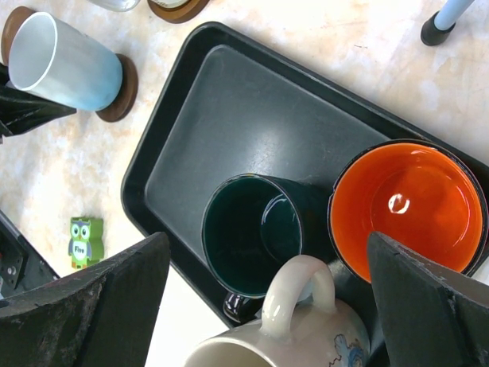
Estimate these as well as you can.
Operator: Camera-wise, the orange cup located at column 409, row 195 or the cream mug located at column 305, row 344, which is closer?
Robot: cream mug
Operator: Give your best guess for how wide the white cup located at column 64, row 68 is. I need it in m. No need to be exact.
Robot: 0.08
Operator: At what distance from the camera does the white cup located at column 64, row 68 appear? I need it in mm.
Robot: 366
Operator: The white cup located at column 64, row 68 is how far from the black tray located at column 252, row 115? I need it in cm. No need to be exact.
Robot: 21
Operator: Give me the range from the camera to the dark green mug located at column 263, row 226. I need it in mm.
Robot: 325
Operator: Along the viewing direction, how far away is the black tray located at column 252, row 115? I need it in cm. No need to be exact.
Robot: 35
